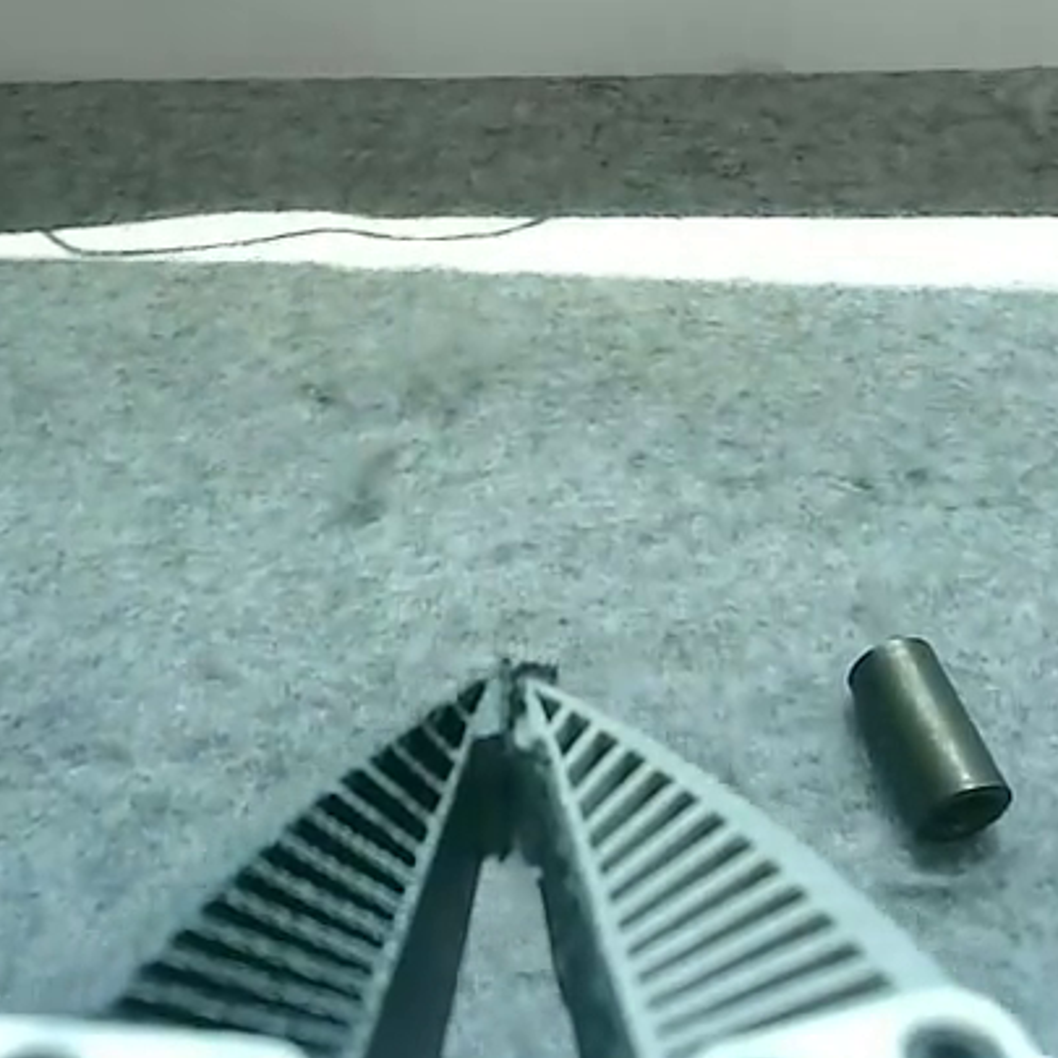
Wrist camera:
> What is the longest measurement of the short black sleeve?
38 mm
> I'm about to grab the short black sleeve. How wide is it?
20 mm
